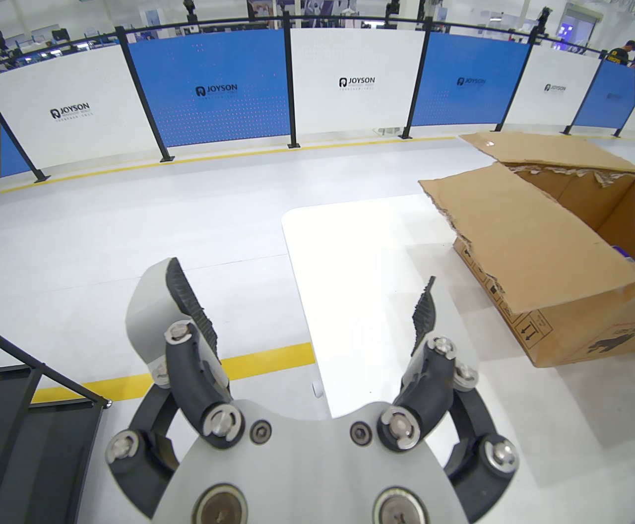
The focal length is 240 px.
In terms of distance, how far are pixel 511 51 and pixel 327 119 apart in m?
2.284

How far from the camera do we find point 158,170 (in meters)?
2.330

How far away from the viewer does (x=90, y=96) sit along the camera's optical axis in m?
2.018

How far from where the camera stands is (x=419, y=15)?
7.511 ft

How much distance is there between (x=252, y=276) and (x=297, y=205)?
30.65 inches

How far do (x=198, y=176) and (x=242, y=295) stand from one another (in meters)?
1.574

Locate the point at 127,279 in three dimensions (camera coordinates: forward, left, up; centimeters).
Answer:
(131.3, 102.6, -6.4)

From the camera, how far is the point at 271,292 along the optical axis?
125.1 centimetres

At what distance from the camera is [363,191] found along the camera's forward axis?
1994mm

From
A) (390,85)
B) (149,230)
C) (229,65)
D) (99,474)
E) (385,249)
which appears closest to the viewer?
(385,249)

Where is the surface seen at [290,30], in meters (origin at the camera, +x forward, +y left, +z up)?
(2.043, 0.155, 2.168)

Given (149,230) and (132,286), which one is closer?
(132,286)

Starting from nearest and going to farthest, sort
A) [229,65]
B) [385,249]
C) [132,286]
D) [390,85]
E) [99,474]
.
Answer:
[385,249] < [99,474] < [132,286] < [229,65] < [390,85]

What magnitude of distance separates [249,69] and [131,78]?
1.083m

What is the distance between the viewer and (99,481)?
690 millimetres

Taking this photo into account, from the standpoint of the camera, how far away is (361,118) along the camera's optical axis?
270.7 centimetres

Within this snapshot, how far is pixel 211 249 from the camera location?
148.1cm

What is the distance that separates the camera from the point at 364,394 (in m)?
0.257

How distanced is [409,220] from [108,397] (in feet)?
4.021

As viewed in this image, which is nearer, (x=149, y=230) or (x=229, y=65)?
(x=149, y=230)

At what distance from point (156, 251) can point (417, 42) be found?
3.120 metres

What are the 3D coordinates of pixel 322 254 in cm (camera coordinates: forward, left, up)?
(42.2, -2.5, 2.4)

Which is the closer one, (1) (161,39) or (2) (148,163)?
(1) (161,39)
